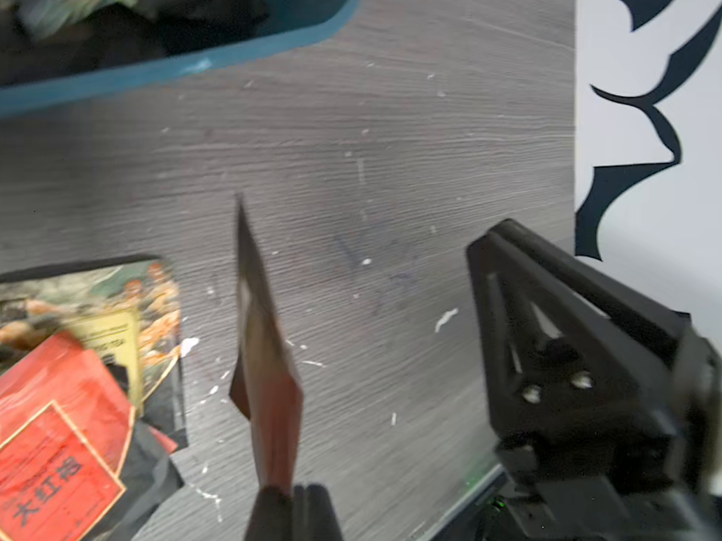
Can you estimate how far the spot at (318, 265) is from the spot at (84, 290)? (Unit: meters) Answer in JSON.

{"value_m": 0.143}

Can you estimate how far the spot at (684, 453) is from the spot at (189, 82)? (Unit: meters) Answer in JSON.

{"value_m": 0.236}

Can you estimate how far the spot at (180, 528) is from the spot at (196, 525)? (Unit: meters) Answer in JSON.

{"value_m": 0.009}

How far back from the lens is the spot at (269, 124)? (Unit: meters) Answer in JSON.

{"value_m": 0.253}

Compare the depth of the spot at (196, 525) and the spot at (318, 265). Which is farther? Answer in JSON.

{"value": "spot at (318, 265)"}

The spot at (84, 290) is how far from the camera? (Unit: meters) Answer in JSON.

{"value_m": 0.178}

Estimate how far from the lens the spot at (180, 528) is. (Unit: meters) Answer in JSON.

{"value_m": 0.230}

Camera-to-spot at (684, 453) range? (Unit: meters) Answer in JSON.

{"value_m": 0.176}

